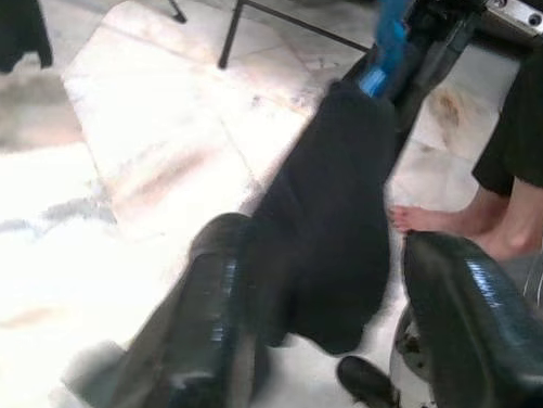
Seen from the camera, the surface at (68,335) lies at a depth of 80.2 cm.
From the camera, the surface at (46,333) is more distant than the surface at (215,291) by 73.1 cm.
Comparing the surface at (48,50) with the surface at (206,63), the object at greater depth is the surface at (206,63).
The surface at (206,63) and the surface at (215,291) are 120.5 cm apart.
The surface at (163,129) and the surface at (68,335) are 49.4 cm apart.
The surface at (103,171) has a depth from the camera of 98.1 cm.
